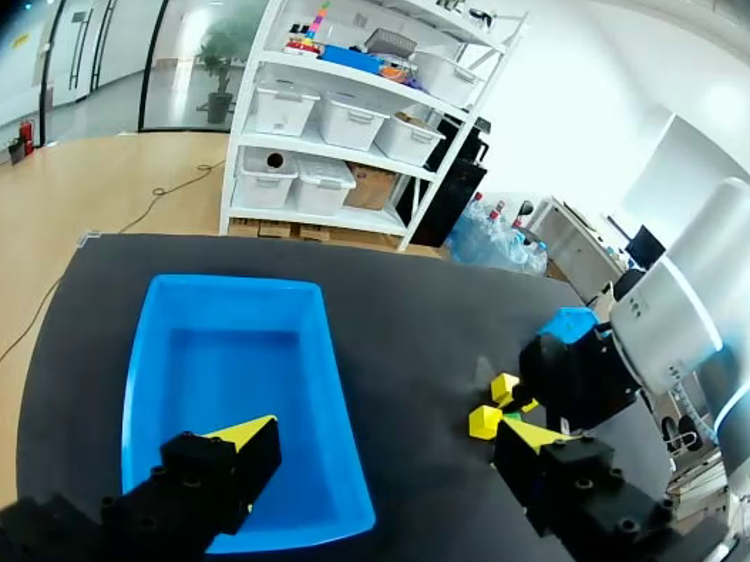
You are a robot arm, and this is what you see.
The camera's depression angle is 38°.
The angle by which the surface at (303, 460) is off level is 1°.
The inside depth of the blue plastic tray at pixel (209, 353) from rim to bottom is 7.1 cm.
